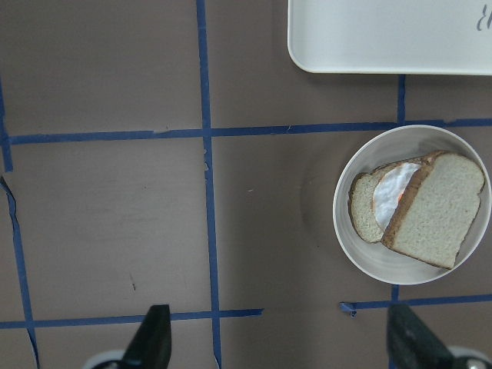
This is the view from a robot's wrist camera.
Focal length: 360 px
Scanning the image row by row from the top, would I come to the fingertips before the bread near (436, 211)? No
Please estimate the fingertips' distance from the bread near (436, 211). 337 millimeters
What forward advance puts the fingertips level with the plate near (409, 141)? 291 millimeters
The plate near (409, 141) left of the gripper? No
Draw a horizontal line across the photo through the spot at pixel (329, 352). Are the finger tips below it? No
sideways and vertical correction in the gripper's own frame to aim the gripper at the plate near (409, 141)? Right: 184 millimeters, up: 80 millimeters
